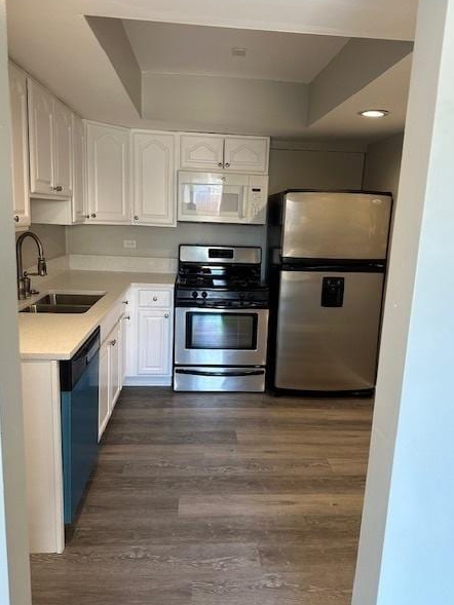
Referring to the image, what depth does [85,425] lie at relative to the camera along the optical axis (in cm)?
211

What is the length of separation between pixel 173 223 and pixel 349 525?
8.77 ft

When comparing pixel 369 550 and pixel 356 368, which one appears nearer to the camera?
pixel 369 550

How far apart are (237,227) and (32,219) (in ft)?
6.26

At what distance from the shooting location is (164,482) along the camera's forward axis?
2.42 m

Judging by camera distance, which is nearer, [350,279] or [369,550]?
[369,550]

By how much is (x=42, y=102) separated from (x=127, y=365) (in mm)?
2046

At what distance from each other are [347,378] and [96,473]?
2.18 m

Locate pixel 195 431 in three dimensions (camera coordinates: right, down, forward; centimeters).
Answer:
(-22, 89, 300)

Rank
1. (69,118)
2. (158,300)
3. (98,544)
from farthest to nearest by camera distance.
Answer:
(158,300) → (69,118) → (98,544)

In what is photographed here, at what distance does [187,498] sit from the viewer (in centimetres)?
229

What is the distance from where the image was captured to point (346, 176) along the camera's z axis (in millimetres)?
4217

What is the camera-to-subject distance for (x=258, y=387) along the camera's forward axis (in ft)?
12.3

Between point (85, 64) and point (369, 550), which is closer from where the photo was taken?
point (369, 550)

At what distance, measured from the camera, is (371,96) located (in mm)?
2450

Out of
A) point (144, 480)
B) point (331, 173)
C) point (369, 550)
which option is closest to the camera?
point (369, 550)

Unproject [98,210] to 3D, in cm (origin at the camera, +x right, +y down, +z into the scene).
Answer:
(-107, -77, 362)

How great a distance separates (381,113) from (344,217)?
848mm

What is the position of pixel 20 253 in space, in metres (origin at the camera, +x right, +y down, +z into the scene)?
(-1.28, -0.31, 2.70)

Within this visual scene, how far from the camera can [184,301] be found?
11.5ft

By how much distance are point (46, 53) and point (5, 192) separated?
5.09 ft

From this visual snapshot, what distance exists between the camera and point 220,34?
8.52ft

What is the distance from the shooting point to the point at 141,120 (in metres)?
3.39
